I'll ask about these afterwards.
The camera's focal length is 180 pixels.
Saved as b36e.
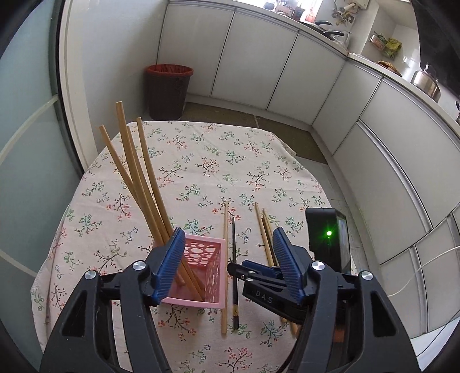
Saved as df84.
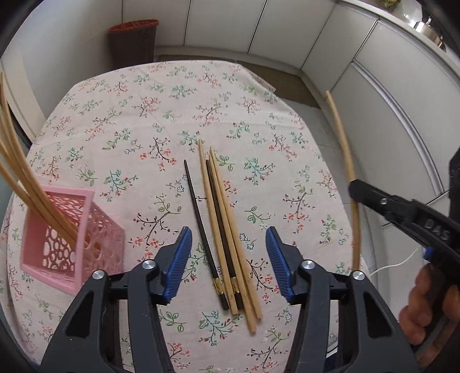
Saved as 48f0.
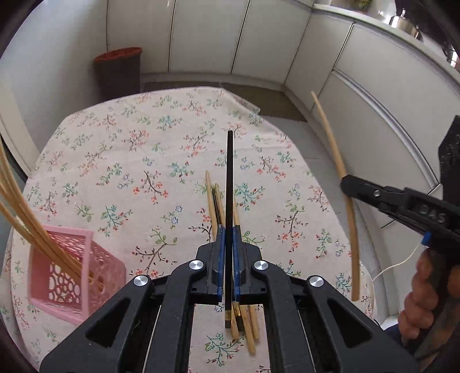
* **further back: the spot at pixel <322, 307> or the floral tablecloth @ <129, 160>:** floral tablecloth @ <129, 160>
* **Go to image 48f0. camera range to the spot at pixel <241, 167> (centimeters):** 30
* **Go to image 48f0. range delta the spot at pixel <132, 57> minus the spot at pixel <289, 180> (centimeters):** 26
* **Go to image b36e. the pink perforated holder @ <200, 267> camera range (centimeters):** 25
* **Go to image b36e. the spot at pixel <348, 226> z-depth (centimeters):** 77
